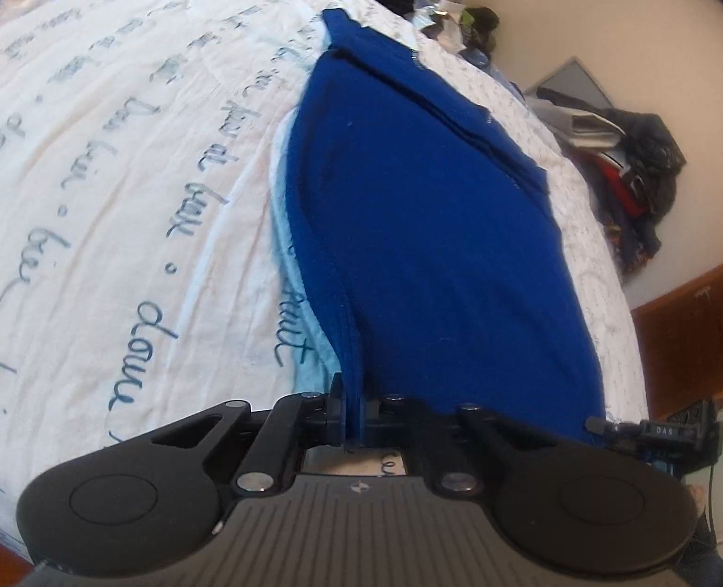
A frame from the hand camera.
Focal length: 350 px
Operator: The point at (471, 99) vs the point at (152, 134): how much deeper into the scene is the first?
Robot: 39.4cm
Operator: At what distance from the camera does the point at (268, 130) appear?
Robot: 20.6cm
Operator: how far is it the point at (523, 198) to the point at (471, 99)
Robot: 26.9cm
Operator: i need the depth for the point at (600, 134)
Robot: 136.6cm
Operator: What is the depth value of the point at (523, 198)?
Robot: 41.5cm
